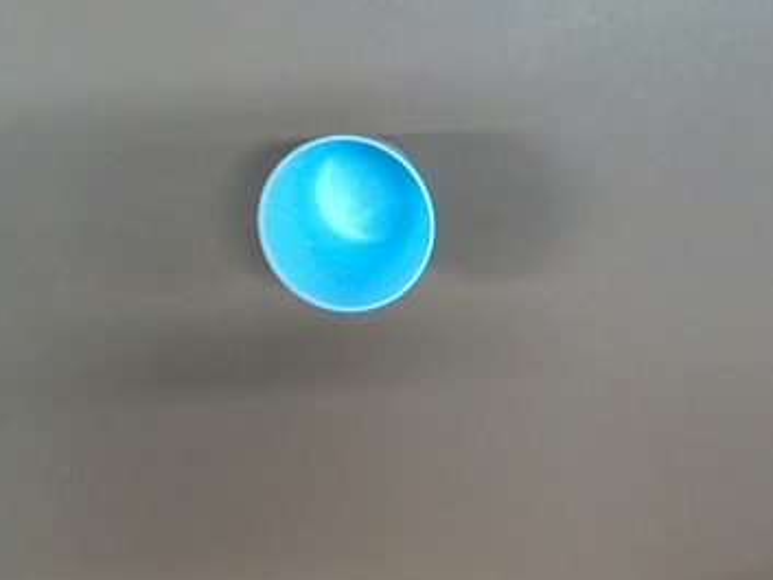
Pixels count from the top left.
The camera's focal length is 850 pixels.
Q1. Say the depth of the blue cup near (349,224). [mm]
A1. 451 millimeters

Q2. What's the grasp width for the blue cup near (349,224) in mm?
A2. 86 millimeters

